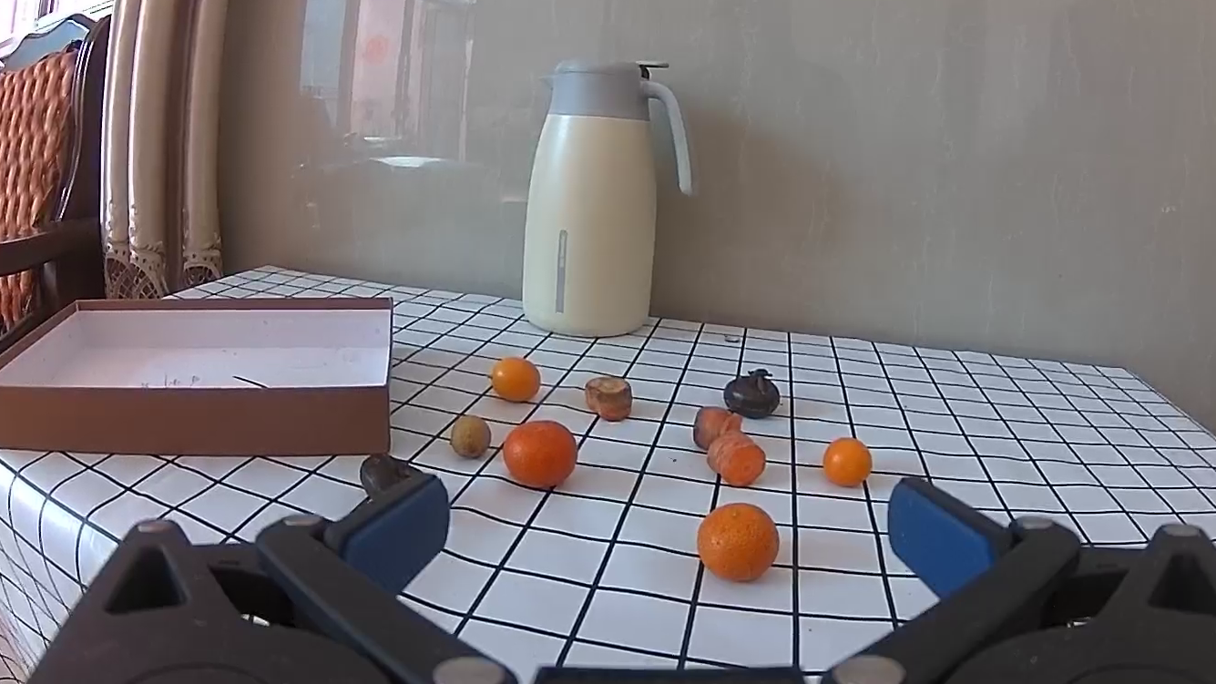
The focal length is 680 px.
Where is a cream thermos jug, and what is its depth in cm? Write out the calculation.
Location: (594, 185)
Edge pixels: (600, 335), (618, 63)
Span in the image = sqrt((618 - 600)^2 + (335 - 63)^2) = 273 px
Physical span ≈ 27.1 cm
Distance = focal length * physical span / span in the image = 680 * 27.1 / 273 = 67.5 cm
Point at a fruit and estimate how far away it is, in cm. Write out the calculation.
Location: (735, 538)
Edge pixels: (697, 538), (778, 545)
Span in the image = sqrt((778 - 697)^2 + (545 - 538)^2) = 81 px
Physical span ≈ 3.9 cm
Distance = focal length * physical span / span in the image = 680 * 3.9 / 81 = 32.7 cm
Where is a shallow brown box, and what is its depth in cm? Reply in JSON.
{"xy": [290, 399], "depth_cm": 37.2}
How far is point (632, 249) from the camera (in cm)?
67.5
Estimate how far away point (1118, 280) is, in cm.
70.8
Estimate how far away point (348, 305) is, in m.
0.569
